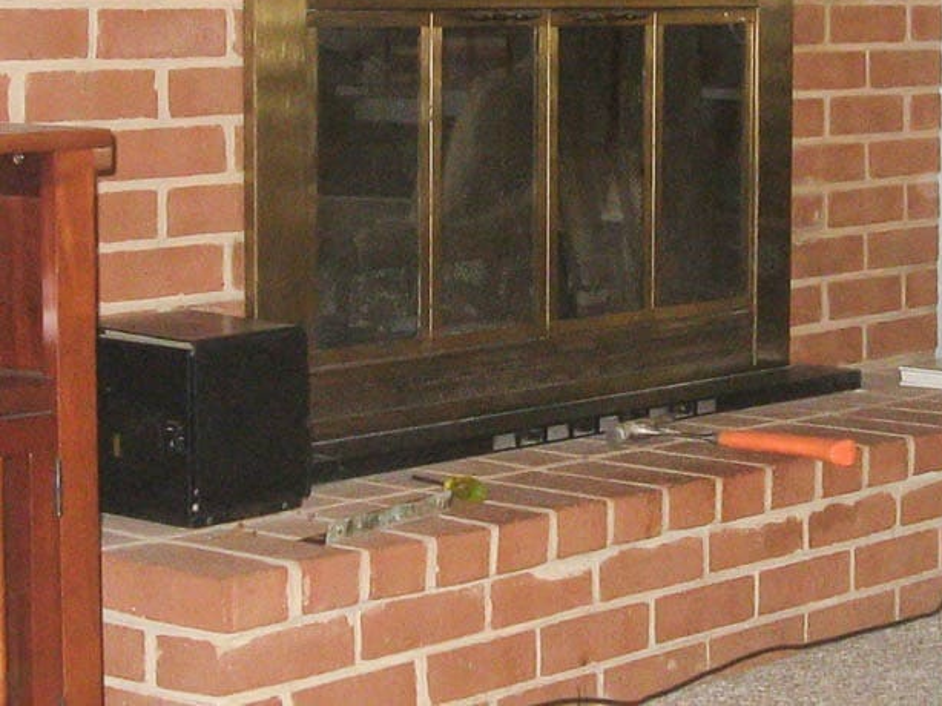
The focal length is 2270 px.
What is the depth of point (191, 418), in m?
2.46
